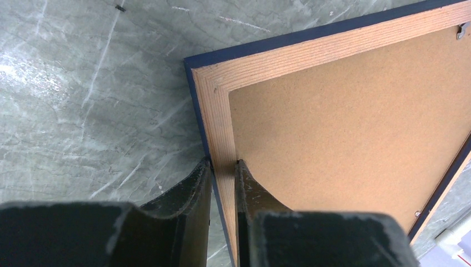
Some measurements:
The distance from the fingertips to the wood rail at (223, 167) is 0.004 m.
